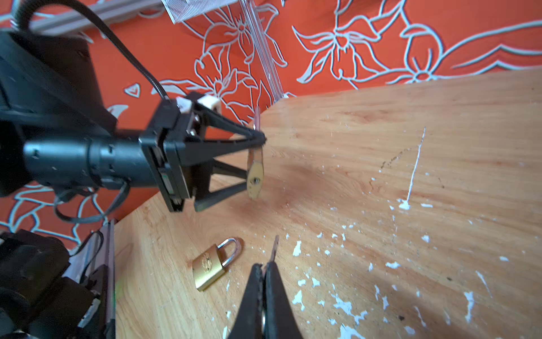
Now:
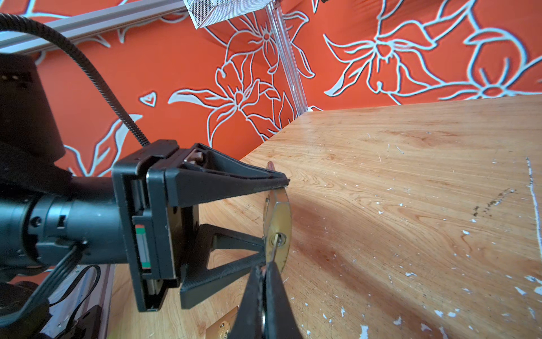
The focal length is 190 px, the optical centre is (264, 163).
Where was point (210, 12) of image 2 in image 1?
[186, 7]
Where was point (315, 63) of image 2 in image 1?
[287, 53]
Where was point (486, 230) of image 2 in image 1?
[384, 176]
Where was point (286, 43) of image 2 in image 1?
[260, 34]
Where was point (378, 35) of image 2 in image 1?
[336, 27]
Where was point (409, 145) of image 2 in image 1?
[354, 122]
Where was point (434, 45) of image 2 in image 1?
[378, 37]
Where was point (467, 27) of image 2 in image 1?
[401, 23]
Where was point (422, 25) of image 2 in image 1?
[369, 20]
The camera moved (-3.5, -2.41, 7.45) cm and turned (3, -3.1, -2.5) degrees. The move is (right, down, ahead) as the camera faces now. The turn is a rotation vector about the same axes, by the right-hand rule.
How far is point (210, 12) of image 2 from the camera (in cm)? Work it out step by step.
In image 1: (186, 7)
Lens distortion: small, but non-square pixels can throw off triangulation
Depth ≈ 50.8 cm
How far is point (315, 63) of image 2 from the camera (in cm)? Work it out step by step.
In image 1: (287, 53)
Lens distortion: small, but non-square pixels can throw off triangulation
Depth ≈ 65.0 cm
